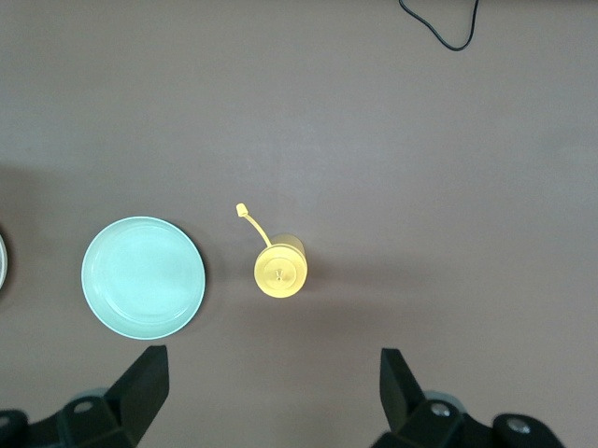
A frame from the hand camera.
How far into the scene is the point at (160,371), counting from the camera, in centimeters? Tell me briefly. Answer: About 14.4 cm from the camera.
How far is the point at (466,304) from me, looking through this camera, in centimeters? Tell me briefly. Answer: Around 58.4 cm.
Give me the depth of the point at (279,160). (in centimeters) Answer in a sentence. Answer: The camera is 57.6 cm from the point at (279,160).
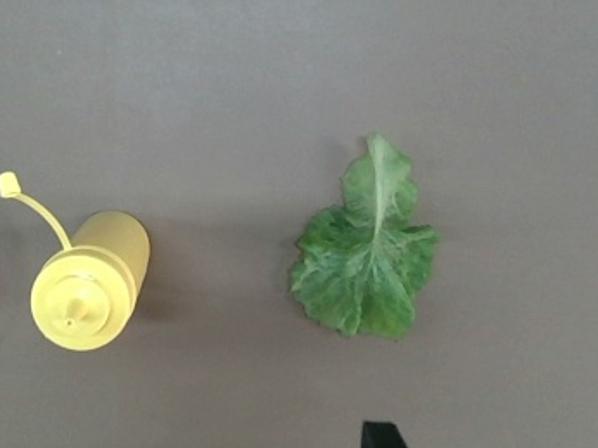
How far into the scene is the point at (123,54), counting from the camera, in centimeters? Tell me briefly. Answer: About 52.9 cm from the camera.
How far is the point at (175,163) from me, looking through this camera, in centimeters? Tell me briefly. Answer: Around 55.0 cm.
Give me the depth of the point at (443,260). (in centimeters) Answer in a sentence. Answer: The camera is 59.1 cm from the point at (443,260).
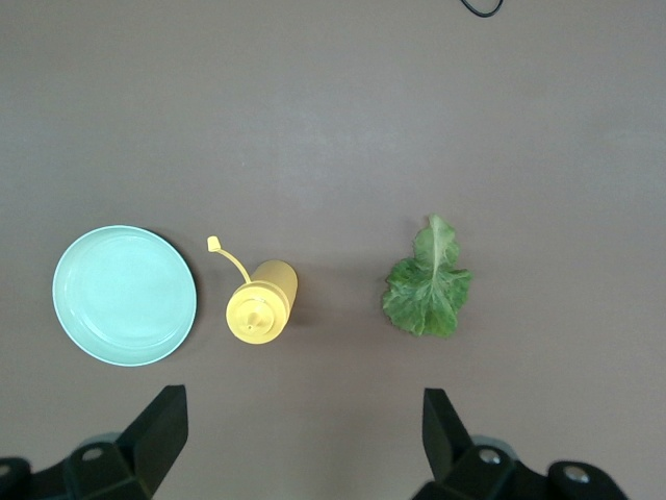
How far into the scene is the point at (614,319), counting from the camera, in centimeters? Tell me briefly. Answer: About 57.1 cm from the camera.
How far is the point at (342,405) from me, looking through this camera, in centimeters? Tell me briefly. Answer: Around 59.3 cm.
Give me the depth of the point at (185,42). (in centimeters) Answer in a sentence. Answer: The camera is 52.6 cm from the point at (185,42).
